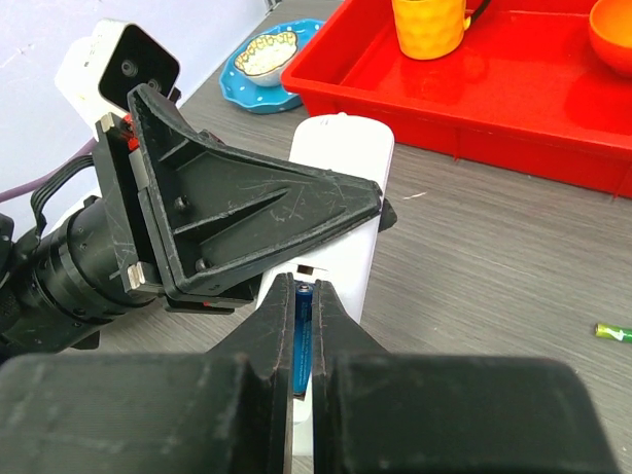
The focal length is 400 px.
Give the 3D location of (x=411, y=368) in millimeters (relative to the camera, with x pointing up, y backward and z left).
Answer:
(-11, -33, -8)

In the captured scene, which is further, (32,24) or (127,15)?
(127,15)

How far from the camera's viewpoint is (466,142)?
40.1cm

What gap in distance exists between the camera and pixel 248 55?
1.916ft

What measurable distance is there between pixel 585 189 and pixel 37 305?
1.423 ft

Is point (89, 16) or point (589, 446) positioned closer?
point (589, 446)

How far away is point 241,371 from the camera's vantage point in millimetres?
41

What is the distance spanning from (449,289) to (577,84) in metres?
0.282

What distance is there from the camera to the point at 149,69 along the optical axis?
0.216m

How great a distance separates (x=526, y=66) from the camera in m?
0.476

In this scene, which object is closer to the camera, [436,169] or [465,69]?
[436,169]

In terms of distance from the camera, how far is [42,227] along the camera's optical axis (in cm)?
19.0

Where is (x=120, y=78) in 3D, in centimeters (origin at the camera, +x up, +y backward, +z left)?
(8.1, -20.3, 9.9)

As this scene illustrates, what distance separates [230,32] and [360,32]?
0.302 metres

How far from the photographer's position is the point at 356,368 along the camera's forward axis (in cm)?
4.0

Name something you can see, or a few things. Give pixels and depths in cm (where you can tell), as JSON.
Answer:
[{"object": "blue battery", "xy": [305, 330]}, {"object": "remote control", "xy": [345, 169], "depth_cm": 16.3}]

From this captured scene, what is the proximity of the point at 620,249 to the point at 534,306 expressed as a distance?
89 mm

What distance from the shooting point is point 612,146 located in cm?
30.6
